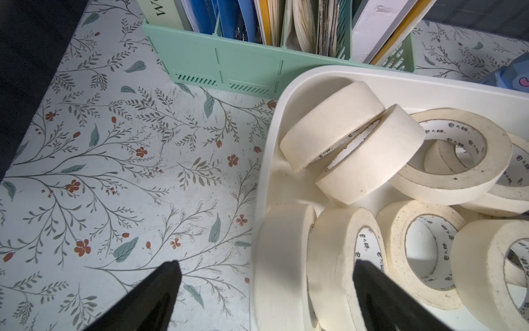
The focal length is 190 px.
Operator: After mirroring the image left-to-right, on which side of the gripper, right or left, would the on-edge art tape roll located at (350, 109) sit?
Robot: left
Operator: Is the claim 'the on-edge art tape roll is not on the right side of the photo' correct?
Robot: no
